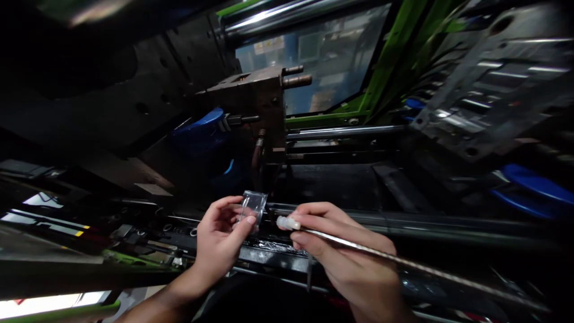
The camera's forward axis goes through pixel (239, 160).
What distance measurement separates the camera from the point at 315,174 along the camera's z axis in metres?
1.003

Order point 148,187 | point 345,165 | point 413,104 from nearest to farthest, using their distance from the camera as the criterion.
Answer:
point 148,187 < point 413,104 < point 345,165

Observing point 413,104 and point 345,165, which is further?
point 345,165

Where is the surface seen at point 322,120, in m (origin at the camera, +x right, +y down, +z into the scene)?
(0.617, -0.393, 1.057)

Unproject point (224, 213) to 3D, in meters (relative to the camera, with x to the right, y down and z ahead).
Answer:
(-0.026, 0.114, 0.229)

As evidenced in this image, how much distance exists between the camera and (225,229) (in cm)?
23.5

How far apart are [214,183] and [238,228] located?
0.759 feet

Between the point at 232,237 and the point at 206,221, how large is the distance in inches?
1.81

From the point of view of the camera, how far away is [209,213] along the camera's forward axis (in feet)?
0.700

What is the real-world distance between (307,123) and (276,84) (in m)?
0.956

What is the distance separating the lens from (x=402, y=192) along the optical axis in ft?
2.298

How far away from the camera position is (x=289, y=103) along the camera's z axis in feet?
7.156

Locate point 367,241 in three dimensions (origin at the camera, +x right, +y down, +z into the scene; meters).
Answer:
(0.120, 0.102, 0.134)

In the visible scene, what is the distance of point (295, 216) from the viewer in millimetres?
149

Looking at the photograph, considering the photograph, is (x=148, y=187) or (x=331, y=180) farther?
(x=331, y=180)

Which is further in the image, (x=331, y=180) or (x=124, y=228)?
(x=331, y=180)

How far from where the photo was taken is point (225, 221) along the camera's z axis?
0.238 metres

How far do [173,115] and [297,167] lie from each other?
95.3 centimetres

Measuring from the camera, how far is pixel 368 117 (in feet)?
3.060

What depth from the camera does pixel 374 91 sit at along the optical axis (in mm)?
811

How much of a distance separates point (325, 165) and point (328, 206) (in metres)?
0.936

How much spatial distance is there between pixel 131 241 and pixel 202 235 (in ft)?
1.990

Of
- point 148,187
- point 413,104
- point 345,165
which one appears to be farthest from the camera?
point 345,165
